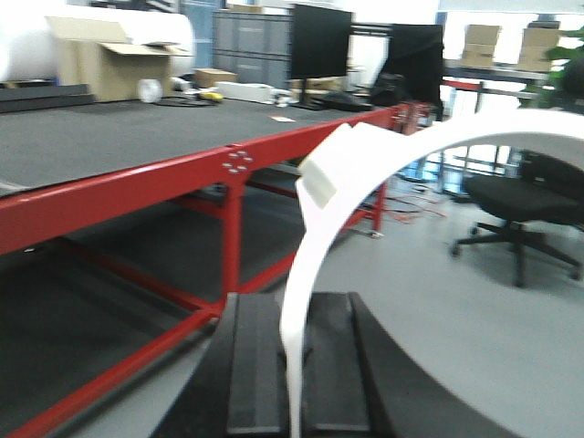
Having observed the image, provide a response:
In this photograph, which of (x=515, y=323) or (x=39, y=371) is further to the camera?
(x=515, y=323)

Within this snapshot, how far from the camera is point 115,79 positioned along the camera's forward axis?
202.9cm

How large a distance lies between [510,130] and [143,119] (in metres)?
1.824

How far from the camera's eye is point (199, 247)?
7.639 feet

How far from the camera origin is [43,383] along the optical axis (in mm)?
1399

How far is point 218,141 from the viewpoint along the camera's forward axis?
1.464m

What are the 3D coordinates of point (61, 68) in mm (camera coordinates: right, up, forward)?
(-1026, 607, 2022)

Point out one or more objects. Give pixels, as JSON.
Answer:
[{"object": "dark monitor", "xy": [318, 41]}]

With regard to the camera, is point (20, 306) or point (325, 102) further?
point (325, 102)

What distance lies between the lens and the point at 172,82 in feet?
7.467

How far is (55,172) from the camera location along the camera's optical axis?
1.125 metres

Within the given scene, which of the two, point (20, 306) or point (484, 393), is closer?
point (484, 393)

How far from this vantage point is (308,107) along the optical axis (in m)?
2.160

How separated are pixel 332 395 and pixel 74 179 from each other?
1142 millimetres

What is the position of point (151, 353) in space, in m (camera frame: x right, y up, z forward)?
(-0.437, -0.458, 1.404)

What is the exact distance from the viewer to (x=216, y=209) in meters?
1.516

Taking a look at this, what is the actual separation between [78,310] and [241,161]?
0.925m

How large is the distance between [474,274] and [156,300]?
4.944ft
